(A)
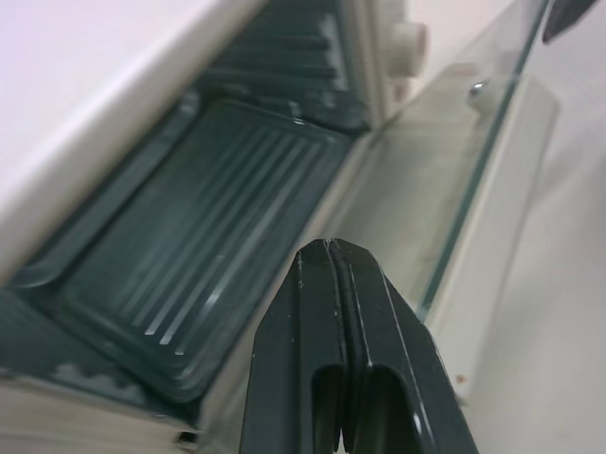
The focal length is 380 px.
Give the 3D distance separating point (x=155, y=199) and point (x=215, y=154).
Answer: 65mm
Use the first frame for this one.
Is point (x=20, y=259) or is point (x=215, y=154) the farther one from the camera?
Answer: point (x=215, y=154)
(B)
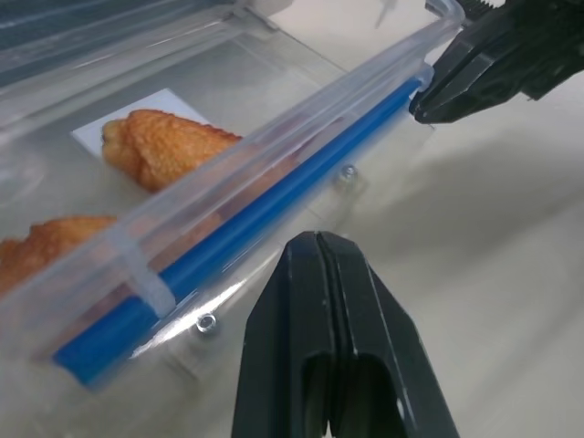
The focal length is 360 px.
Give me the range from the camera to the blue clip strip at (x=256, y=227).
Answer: 101mm
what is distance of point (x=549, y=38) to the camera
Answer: 131mm
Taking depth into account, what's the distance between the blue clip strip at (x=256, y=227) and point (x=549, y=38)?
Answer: 129mm
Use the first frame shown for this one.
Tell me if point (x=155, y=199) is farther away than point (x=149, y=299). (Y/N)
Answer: Y
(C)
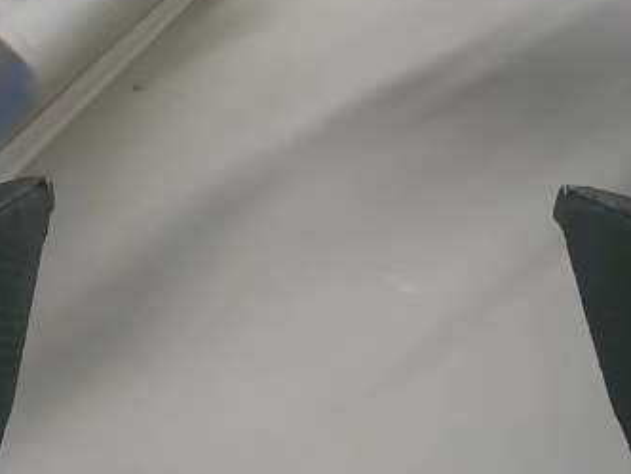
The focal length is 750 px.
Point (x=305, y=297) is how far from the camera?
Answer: 328mm
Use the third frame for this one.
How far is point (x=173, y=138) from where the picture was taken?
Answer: 370mm
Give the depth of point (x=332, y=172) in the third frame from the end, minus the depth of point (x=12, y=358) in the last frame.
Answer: 201mm
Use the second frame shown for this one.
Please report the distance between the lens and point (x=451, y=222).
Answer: 188mm
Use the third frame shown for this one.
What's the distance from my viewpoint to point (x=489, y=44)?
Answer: 411mm
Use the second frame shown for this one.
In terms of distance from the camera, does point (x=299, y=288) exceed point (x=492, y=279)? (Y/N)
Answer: N
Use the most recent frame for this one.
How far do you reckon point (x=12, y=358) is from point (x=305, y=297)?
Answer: 245mm
